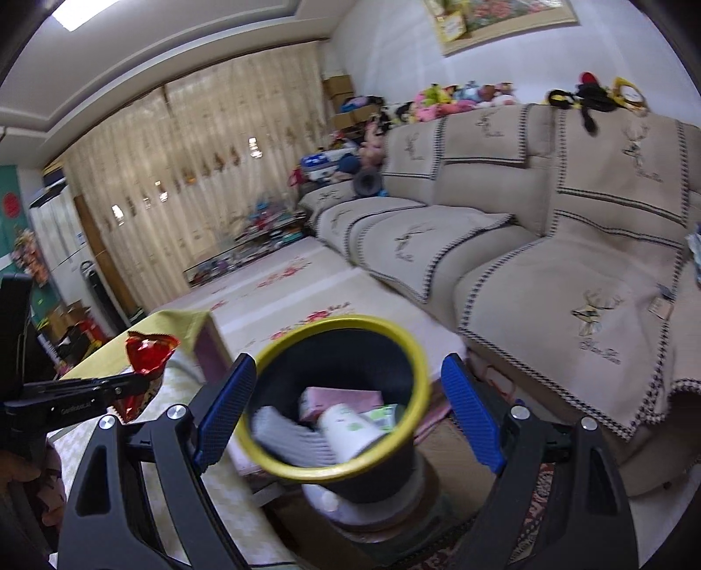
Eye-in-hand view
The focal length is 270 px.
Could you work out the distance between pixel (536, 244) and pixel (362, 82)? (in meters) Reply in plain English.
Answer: Taking depth into account, pixel (536, 244) and pixel (362, 82) are 2.327 metres apart.
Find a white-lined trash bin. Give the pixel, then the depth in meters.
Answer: I can't see the white-lined trash bin here.
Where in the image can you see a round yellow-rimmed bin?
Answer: (421, 386)
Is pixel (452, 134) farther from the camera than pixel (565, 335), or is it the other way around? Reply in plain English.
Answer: From the camera's viewpoint, the farther of pixel (452, 134) and pixel (565, 335) is pixel (452, 134).
